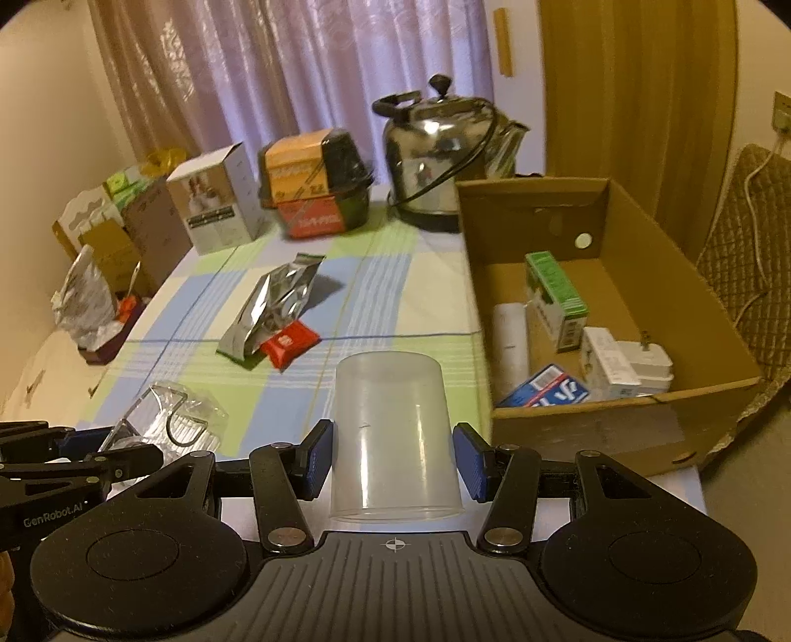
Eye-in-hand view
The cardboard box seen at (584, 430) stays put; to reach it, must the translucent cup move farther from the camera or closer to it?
farther
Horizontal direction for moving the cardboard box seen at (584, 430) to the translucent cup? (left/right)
left
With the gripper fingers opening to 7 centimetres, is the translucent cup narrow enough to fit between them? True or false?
true
